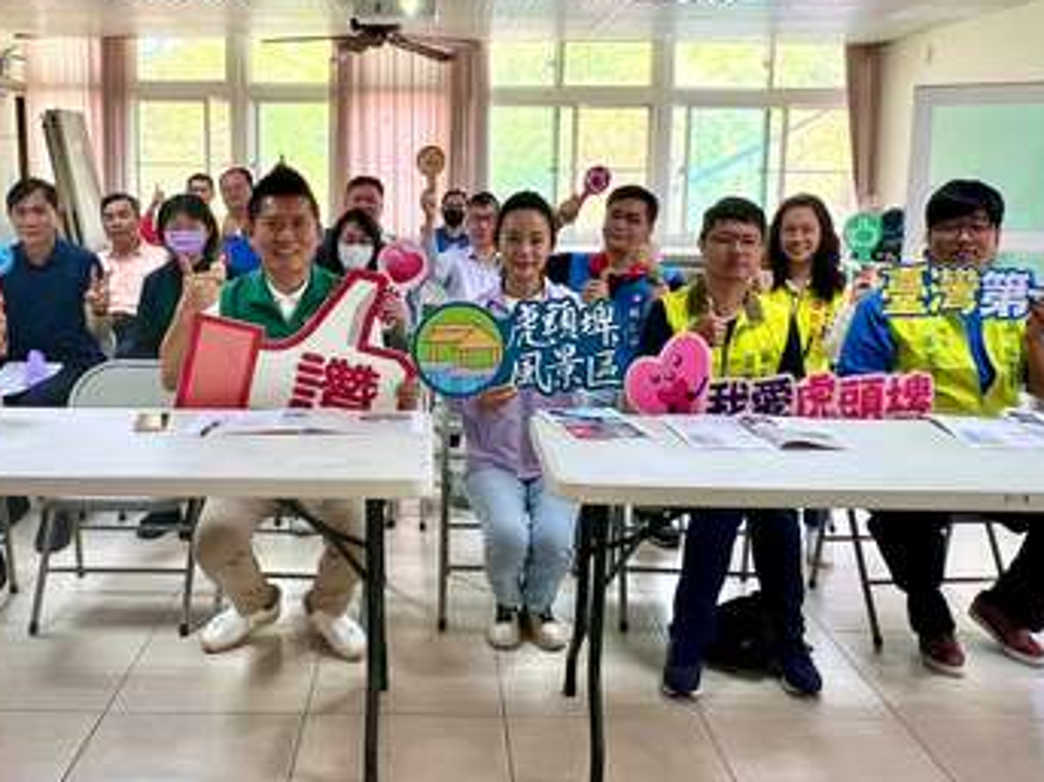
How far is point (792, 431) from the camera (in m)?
2.088
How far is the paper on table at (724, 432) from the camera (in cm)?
206.8
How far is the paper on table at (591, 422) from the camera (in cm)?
212.7
